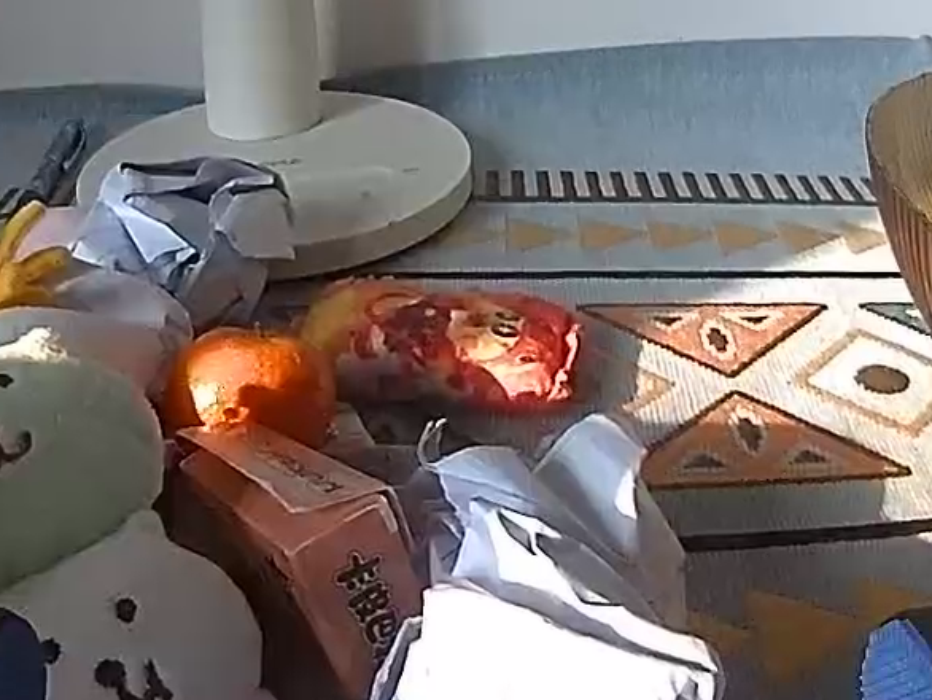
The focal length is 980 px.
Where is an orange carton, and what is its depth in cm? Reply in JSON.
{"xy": [302, 544], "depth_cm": 15.6}
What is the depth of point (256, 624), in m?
0.15
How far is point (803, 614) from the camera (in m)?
0.21
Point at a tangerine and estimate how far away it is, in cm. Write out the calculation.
Location: (255, 385)
Endpoints: (171, 372), (336, 396)
Size in the image = sqrt((336 - 171)**2 + (396 - 372)**2) = 167 px
Actual size ~ 3.7 cm
Depth = focal length * actual size / size in the image = 980 * 3.7 / 167 = 21.7 cm
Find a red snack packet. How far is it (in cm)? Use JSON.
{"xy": [462, 346], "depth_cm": 26.5}
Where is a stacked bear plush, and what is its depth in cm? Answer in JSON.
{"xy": [56, 560], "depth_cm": 14.2}
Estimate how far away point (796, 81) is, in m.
0.45
